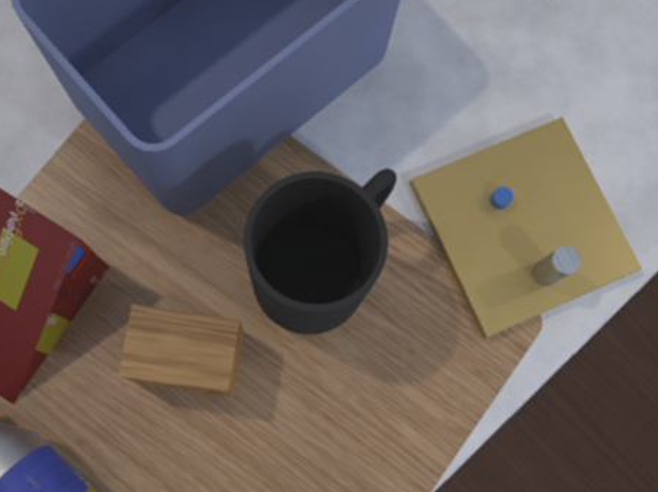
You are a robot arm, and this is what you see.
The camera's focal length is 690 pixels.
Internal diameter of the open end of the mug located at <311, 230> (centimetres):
7
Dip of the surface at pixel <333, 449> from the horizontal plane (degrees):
0
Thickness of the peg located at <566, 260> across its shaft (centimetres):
2
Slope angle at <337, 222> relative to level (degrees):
89
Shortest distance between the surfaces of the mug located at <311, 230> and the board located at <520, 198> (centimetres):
4
